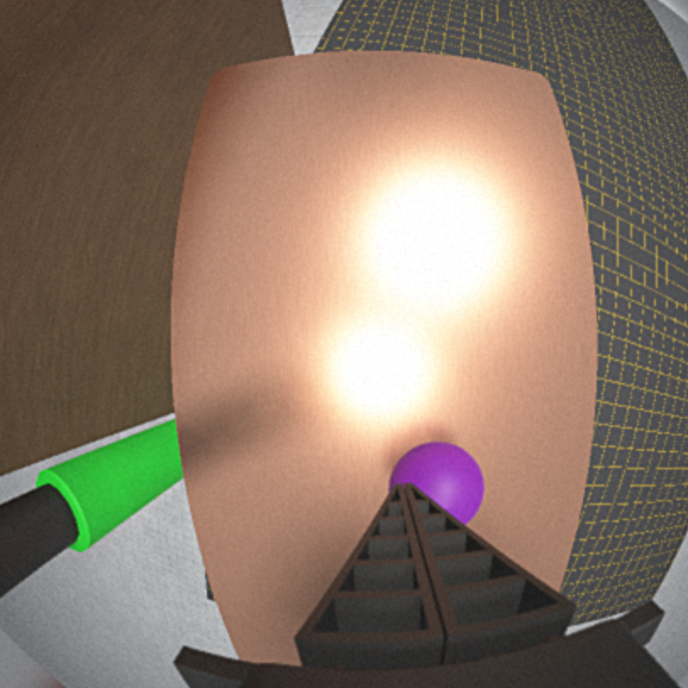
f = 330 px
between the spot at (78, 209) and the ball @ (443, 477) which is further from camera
spot at (78, 209)

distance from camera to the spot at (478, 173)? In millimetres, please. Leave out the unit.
199

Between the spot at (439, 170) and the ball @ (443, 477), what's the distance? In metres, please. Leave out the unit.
0.198

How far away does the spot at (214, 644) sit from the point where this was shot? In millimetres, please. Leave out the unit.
1006

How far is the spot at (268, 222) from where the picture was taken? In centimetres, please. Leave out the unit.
21.0

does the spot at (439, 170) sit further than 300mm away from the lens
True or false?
false

